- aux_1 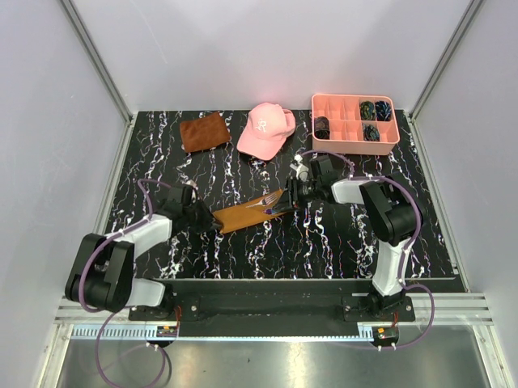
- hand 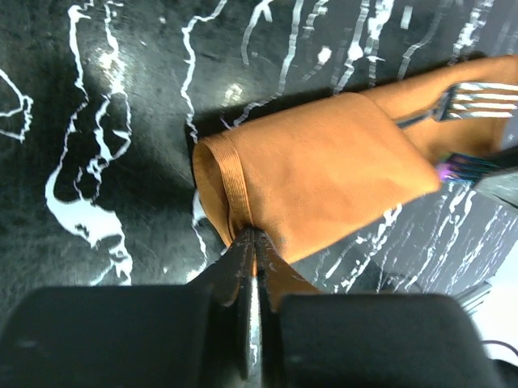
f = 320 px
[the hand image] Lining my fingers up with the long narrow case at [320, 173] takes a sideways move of 2.9 cm to the right.
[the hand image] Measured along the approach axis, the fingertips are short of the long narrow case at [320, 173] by 2.0 cm.
